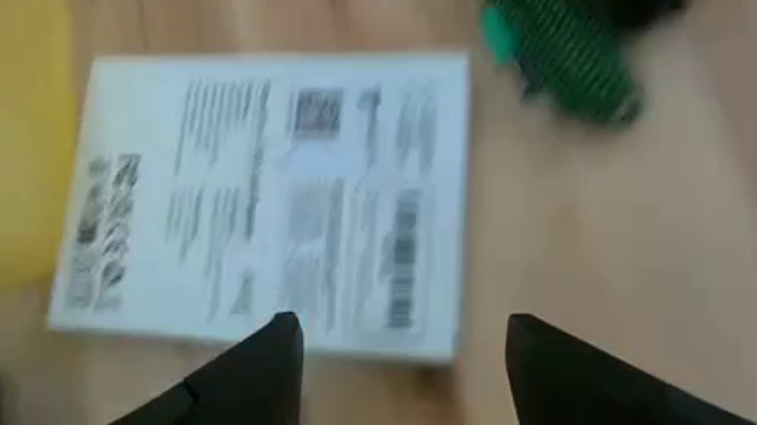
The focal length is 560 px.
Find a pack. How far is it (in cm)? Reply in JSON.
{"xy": [267, 205], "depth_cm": 15.3}
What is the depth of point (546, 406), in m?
0.087
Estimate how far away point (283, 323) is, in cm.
10.1
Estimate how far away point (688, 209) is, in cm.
15.3
